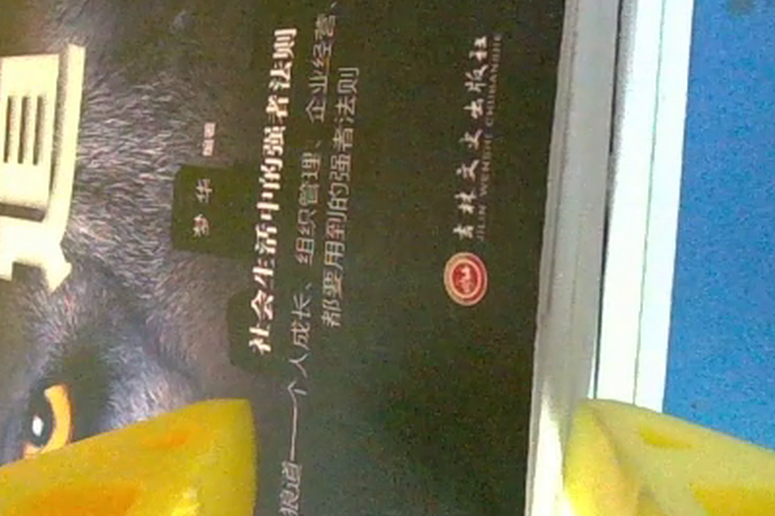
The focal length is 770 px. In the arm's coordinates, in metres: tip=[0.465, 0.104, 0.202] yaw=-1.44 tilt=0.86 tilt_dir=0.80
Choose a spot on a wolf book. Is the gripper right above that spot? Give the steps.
Wolf book: at (232, 125)
Going straight down, the gripper lands at: (414, 437)
Gap right in the picture ~ -0.031 m
Gap up in the picture ~ 0.042 m
Picture right, in the arm's axes = (cos(yaw), sin(yaw)) = (cos(-1.44), sin(-1.44)) = (0.130, -0.991)
Picture up, in the arm's axes = (-sin(yaw), cos(yaw)) = (0.991, 0.130)
Move = gap right * picture right + gap up * picture up = -0.031 * (0.130, -0.991) + 0.042 * (0.991, 0.130) = (0.038, 0.036) m
Goal = tip + move = (0.465, 0.104) + (0.038, 0.036) = (0.503, 0.140) m
Distance to move = sqrt(0.038**2 + 0.036**2) = 0.052 m
Lined up (within 0.02 m)? 0.052 >= 0.02, so no
